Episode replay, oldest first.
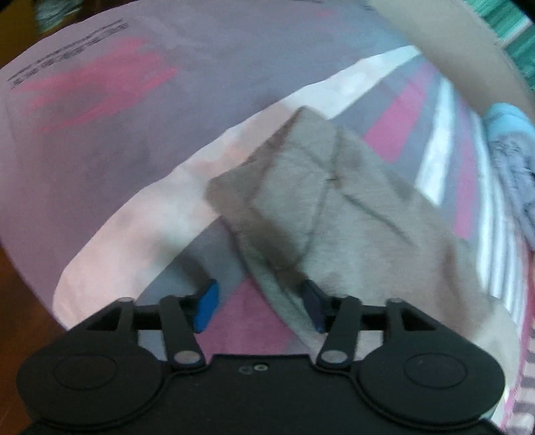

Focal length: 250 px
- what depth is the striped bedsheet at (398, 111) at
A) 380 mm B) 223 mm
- A
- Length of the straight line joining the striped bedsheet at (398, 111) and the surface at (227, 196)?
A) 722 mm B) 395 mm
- B
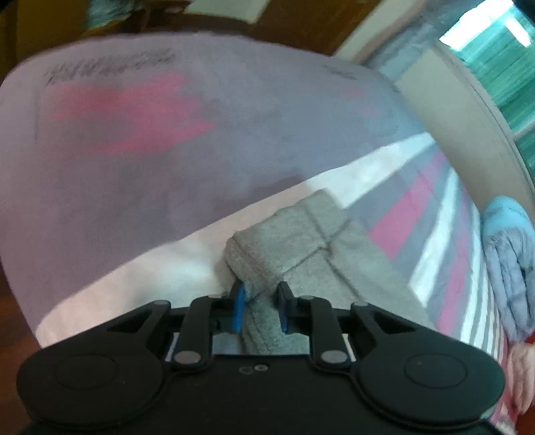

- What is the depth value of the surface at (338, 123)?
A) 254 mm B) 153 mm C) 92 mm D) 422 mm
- D
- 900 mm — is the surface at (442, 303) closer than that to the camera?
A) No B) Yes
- B
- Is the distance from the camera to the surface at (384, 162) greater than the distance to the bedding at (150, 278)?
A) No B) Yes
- B
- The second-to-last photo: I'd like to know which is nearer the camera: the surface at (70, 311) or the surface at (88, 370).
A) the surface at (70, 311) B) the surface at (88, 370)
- B
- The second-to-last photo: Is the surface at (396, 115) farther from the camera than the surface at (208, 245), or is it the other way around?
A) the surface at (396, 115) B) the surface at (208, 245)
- A
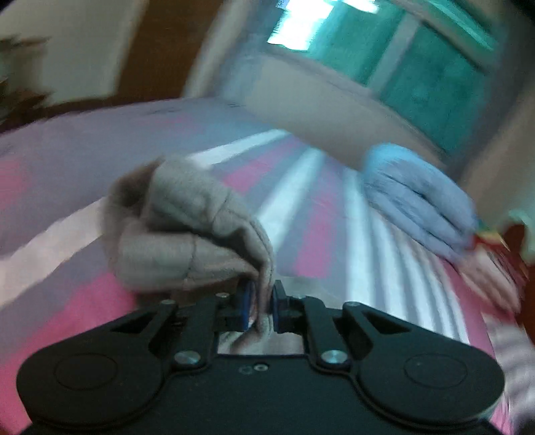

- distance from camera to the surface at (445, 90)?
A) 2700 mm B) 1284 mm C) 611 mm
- B
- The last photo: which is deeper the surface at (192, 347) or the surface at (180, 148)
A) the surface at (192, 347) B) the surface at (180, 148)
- B
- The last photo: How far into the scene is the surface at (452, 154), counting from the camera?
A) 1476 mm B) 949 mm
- A
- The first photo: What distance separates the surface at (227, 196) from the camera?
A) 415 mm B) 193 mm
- B
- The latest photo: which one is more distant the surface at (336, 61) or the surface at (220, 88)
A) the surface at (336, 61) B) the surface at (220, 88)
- B
